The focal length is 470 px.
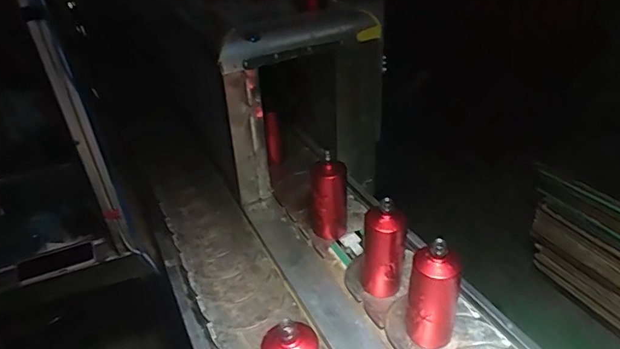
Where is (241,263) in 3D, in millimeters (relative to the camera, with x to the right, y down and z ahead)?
(-159, 206, 1101)

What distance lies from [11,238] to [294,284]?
1.130 meters

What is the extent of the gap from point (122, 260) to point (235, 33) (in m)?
0.617

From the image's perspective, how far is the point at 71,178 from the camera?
1529 millimetres

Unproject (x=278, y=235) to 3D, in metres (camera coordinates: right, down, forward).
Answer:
(-0.077, 0.150, 1.171)

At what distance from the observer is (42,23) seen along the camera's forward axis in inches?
35.03

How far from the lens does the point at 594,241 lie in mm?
1637

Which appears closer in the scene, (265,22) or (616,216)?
(265,22)

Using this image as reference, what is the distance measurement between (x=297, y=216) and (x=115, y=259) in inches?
17.95

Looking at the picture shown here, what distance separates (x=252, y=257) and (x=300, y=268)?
12.6 centimetres

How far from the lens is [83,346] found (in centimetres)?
169.2

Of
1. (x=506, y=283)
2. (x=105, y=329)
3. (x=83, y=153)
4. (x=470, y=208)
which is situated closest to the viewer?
(x=83, y=153)

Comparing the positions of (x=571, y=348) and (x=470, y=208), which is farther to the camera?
(x=470, y=208)

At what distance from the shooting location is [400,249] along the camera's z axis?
0.917m

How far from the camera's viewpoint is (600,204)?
1579mm

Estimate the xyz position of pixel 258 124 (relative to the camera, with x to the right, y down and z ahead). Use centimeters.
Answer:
(-12.9, -12.6, 118.6)

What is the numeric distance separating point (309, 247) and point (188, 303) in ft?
0.982

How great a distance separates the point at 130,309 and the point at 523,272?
5.199 feet

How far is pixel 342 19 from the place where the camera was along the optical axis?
115.4 cm

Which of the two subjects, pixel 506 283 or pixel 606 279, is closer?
pixel 606 279

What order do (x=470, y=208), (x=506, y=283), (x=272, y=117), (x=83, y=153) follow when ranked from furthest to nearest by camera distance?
1. (x=470, y=208)
2. (x=506, y=283)
3. (x=272, y=117)
4. (x=83, y=153)

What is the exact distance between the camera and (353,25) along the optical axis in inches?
45.62

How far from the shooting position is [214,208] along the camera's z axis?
50.61 inches
